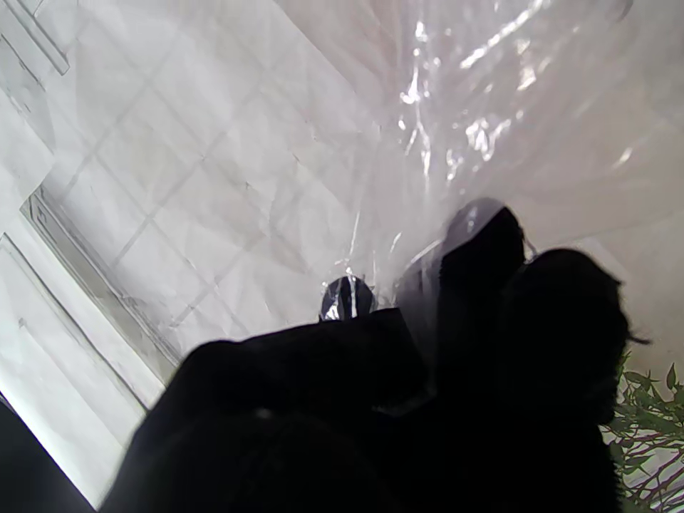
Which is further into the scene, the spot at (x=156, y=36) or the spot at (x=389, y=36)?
spot at (x=156, y=36)
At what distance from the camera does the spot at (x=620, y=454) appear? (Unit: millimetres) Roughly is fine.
377
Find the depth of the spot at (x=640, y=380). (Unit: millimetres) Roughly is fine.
371
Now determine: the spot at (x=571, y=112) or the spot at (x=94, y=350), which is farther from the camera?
spot at (x=94, y=350)
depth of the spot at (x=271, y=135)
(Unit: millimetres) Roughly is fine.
453
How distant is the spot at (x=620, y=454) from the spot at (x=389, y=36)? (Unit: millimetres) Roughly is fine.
501
